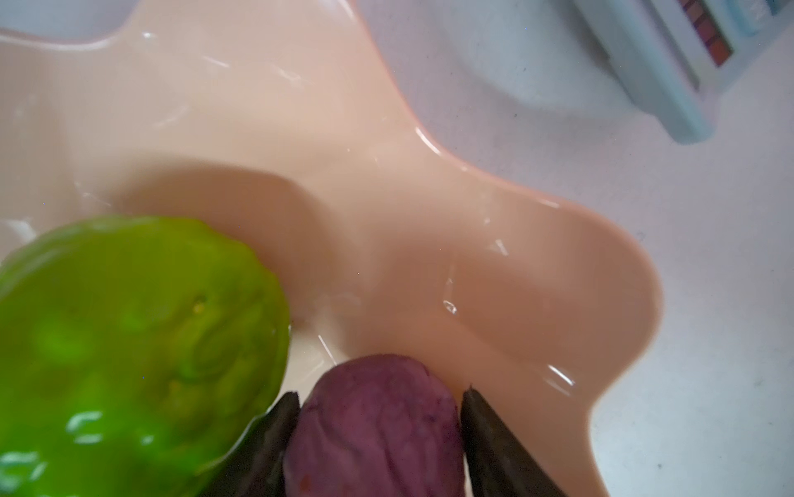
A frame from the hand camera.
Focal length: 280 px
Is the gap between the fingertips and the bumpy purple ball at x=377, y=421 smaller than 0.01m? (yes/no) no
